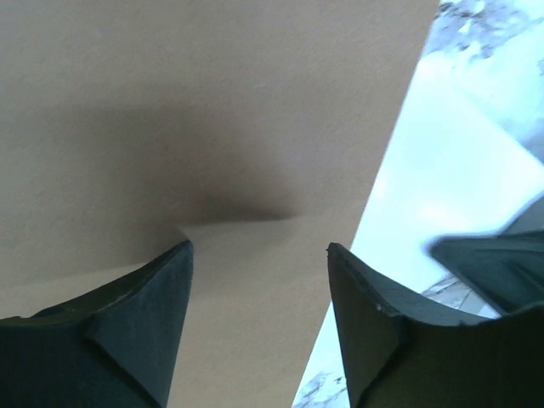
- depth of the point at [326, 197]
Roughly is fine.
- 17 cm
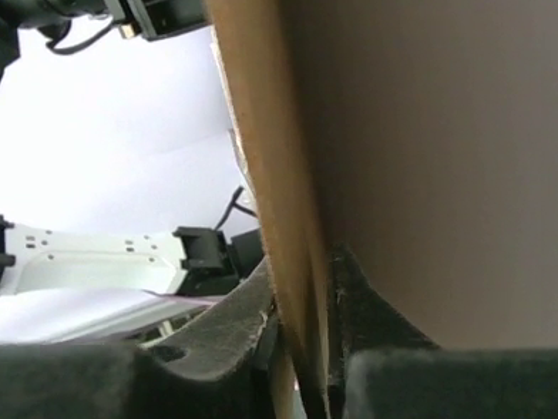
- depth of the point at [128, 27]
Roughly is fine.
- 37 cm
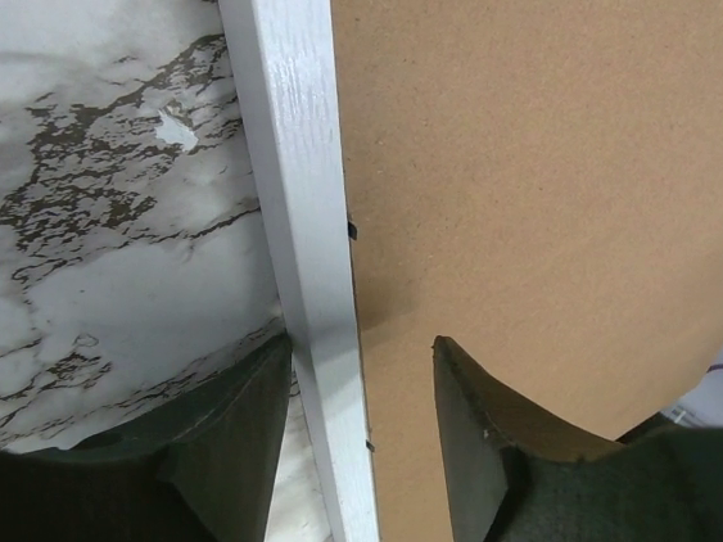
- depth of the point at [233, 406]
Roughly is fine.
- 9 cm
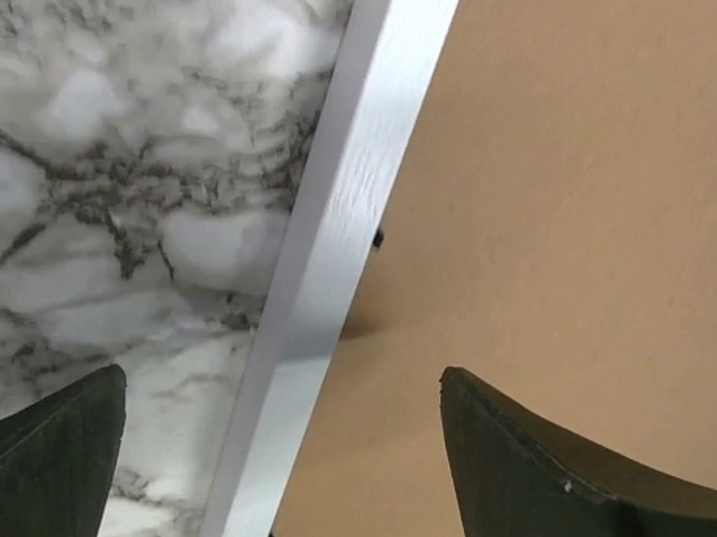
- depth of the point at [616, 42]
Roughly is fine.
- 16 cm
